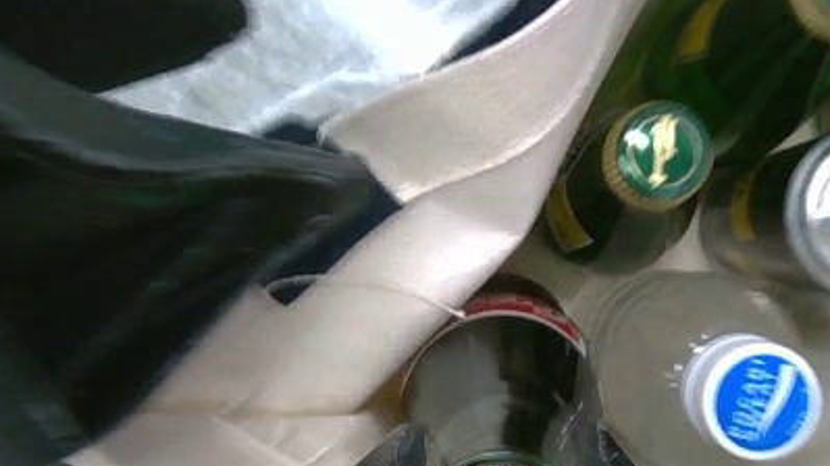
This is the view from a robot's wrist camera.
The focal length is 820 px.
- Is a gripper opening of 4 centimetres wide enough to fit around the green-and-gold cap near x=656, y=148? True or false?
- True.
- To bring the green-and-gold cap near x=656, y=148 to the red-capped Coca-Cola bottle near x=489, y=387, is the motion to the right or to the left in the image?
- Left.
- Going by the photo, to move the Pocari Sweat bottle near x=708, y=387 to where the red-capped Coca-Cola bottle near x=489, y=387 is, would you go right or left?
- Left.
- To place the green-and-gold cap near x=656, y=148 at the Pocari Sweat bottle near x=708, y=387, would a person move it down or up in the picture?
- Down.
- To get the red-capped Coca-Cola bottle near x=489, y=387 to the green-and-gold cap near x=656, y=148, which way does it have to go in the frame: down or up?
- Up.
